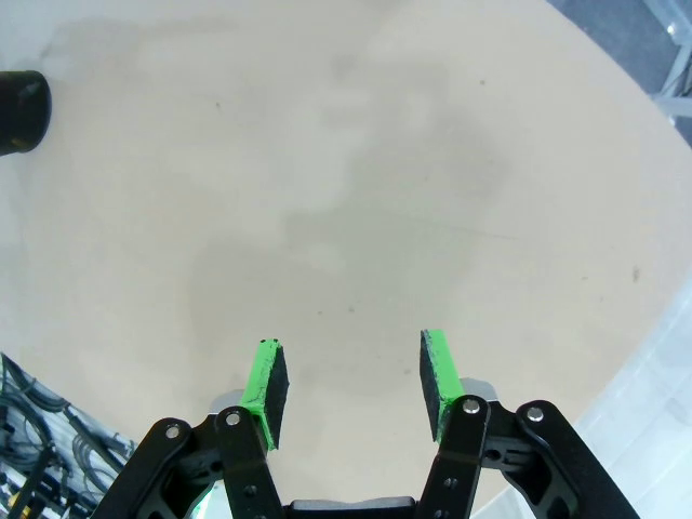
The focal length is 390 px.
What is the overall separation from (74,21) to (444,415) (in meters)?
0.391

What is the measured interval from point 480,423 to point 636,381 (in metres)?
1.355

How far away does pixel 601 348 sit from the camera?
1.123ft

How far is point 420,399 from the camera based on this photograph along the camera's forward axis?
0.358 m

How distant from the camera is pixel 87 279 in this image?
1.037ft

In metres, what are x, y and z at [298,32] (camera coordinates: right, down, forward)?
(-0.035, -0.170, 0.248)

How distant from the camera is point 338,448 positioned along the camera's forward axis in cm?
38.1

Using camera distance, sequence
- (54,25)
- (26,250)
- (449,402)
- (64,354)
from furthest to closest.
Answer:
(64,354), (26,250), (54,25), (449,402)

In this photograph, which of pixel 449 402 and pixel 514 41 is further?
pixel 514 41

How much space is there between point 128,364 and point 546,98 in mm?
454

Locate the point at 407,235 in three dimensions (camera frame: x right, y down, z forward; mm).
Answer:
(47, -26, 302)

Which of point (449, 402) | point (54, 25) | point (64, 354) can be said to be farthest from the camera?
point (64, 354)

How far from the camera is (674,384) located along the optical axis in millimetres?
884

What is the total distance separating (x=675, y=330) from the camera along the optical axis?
0.917m

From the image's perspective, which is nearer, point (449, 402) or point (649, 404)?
point (449, 402)

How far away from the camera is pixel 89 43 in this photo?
241mm

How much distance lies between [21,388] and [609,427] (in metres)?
1.640

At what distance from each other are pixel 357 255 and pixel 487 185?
11.6cm

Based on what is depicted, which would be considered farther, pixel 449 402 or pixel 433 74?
pixel 433 74

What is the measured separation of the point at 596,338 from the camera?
1.108 ft

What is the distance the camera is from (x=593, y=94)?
25.7cm

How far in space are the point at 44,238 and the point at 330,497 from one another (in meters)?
0.425

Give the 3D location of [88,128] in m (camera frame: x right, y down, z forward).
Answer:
(-0.220, -0.119, 0.268)
